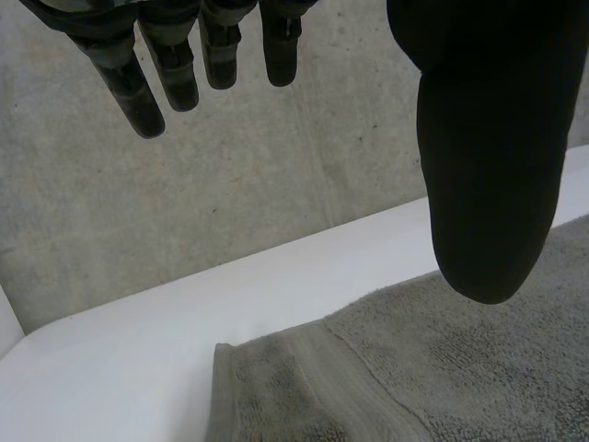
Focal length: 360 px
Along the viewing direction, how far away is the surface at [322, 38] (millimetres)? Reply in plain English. The surface at [322, 38] lies at roughly 657 mm from the camera.
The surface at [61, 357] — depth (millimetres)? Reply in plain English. The range from the camera to the surface at [61, 357] is 456 mm.
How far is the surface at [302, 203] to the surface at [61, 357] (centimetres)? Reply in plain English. Going straight from the surface at [302, 203] to the surface at [61, 357] covers 44.5 cm.
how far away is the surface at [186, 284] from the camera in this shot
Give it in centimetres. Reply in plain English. The depth of the surface at [186, 284] is 61.1 cm.
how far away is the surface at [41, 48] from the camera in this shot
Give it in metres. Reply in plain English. Relative to the camera, the surface at [41, 48] sits at a depth of 0.552 m.
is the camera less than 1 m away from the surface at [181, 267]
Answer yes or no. Yes
